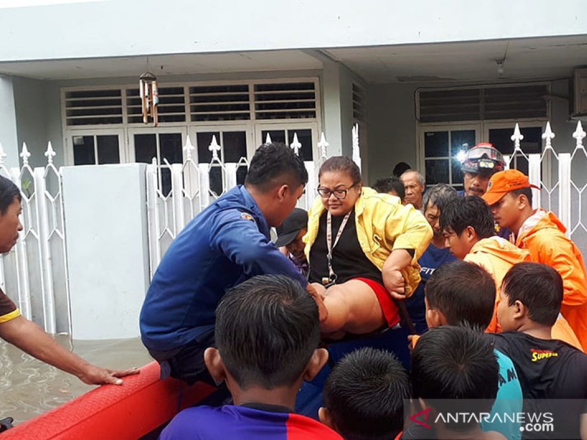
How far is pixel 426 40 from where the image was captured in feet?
20.5

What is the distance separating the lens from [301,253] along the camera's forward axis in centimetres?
347

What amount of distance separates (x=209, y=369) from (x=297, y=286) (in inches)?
11.5

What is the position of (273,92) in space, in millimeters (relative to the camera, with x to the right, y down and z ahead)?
(-263, -1651, 8060)

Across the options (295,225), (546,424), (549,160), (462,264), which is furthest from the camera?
(549,160)

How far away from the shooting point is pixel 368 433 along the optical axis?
1562 millimetres

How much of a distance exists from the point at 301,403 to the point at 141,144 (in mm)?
6768

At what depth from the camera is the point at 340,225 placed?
2727mm

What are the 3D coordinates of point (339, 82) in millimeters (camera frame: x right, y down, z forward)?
(554, -1652, 7441)

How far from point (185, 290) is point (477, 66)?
22.7ft

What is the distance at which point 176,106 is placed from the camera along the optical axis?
8355mm

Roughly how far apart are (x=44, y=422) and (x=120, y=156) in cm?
705

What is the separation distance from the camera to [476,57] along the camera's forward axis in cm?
738

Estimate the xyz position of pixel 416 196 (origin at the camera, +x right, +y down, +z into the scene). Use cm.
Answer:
(98, -19, 493)

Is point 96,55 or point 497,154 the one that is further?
point 96,55

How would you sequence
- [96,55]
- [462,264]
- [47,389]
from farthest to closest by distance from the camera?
[96,55]
[47,389]
[462,264]

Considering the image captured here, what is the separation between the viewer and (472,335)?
61.0 inches

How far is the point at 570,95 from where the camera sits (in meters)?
8.73

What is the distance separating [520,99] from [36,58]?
21.4 ft

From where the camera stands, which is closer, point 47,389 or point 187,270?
point 187,270

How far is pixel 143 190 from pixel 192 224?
10.5ft

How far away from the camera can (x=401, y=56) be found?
723 centimetres

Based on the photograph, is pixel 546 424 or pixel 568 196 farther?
pixel 568 196
